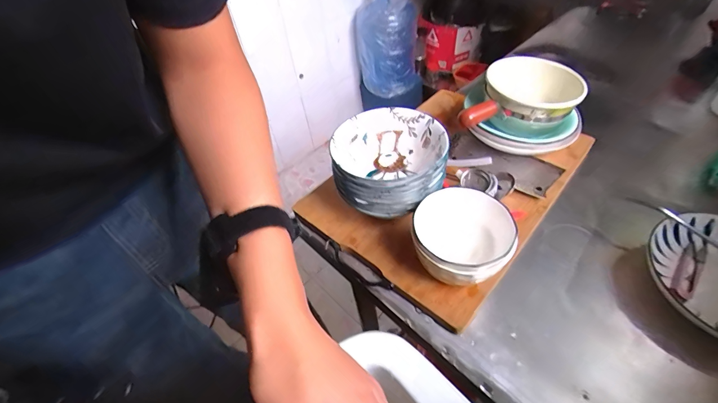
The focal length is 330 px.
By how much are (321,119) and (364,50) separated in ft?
1.267

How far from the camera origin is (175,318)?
1.695ft

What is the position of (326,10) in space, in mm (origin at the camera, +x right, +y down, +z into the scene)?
(-150, -885, 1545)

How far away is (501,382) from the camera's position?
0.367m

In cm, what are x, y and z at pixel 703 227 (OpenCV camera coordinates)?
(46.9, 3.5, 45.6)

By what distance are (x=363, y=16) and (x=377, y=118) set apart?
126.2cm

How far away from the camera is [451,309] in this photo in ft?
1.316

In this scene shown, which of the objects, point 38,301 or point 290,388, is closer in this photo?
point 290,388

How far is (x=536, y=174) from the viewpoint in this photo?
54.9 centimetres

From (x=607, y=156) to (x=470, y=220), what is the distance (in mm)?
363

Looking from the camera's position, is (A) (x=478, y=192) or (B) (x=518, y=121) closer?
(A) (x=478, y=192)

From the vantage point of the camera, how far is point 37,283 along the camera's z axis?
1.098ft

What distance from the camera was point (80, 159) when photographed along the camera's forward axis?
26.5 cm

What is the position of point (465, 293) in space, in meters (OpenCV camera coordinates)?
(0.131, 0.113, 0.410)

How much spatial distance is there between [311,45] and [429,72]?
708 millimetres

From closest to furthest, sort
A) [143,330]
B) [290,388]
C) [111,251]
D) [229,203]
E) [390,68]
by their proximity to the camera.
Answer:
[290,388] → [229,203] → [111,251] → [143,330] → [390,68]

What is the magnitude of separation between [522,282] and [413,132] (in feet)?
0.870

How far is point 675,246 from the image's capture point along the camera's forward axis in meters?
0.456

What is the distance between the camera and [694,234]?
43.5 cm

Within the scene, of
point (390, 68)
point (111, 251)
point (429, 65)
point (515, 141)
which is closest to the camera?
point (111, 251)

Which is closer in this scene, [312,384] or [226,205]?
[312,384]

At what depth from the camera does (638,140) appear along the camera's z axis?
0.709 m

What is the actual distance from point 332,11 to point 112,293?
1.535 meters
